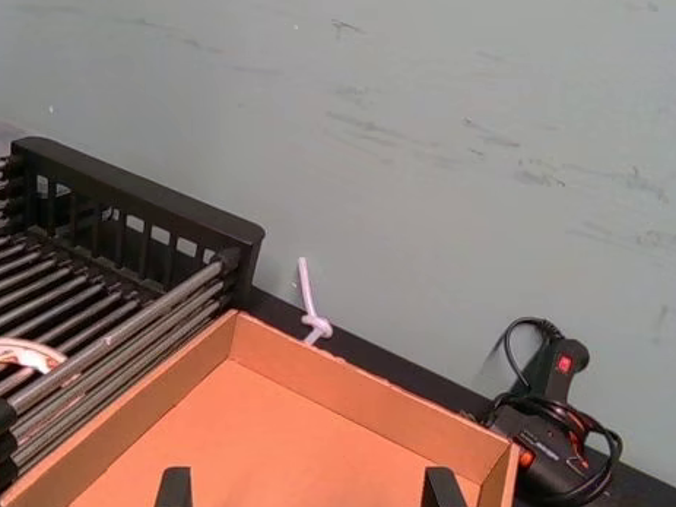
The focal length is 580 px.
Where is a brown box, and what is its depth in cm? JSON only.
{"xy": [305, 450], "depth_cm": 35.9}
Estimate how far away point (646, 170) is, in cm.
35.8
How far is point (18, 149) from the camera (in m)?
0.437
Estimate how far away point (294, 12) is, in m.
0.412
